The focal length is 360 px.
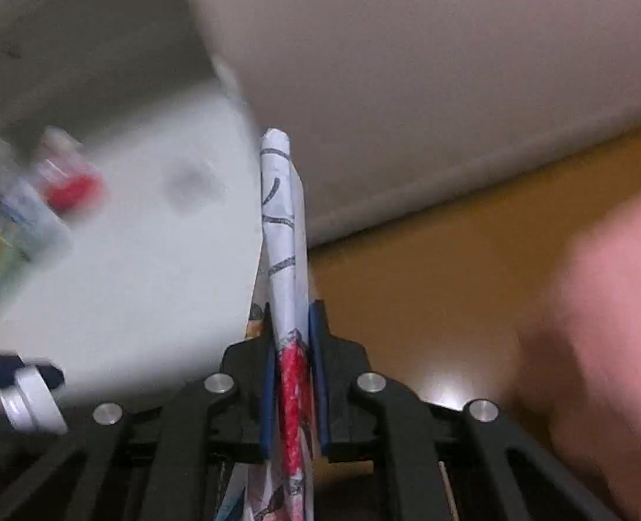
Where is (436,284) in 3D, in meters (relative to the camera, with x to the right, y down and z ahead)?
(0.322, 0.070, 0.965)

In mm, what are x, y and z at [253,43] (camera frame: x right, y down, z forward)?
(-127, -431, 616)

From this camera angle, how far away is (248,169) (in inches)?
14.60

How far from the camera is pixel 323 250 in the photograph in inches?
43.84

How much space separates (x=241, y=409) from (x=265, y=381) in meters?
0.012

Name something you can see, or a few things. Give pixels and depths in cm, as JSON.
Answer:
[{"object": "wooden floor", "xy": [439, 278], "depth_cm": 97.7}, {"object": "folded printed paper wrapper", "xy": [284, 225], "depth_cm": 12.5}]

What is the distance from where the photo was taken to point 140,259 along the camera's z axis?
31.3 centimetres

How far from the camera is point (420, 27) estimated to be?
669mm

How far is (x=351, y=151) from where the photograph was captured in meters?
0.877

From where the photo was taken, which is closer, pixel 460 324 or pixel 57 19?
pixel 57 19

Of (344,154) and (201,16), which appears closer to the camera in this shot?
(201,16)

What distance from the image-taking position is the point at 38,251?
314mm

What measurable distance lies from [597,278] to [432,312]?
0.517 meters

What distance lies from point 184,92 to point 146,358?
0.542 metres

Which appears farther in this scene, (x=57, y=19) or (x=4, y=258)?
(x=57, y=19)

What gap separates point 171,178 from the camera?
1.289 feet

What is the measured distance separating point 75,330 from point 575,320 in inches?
24.49

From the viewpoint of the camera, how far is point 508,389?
29.18 inches
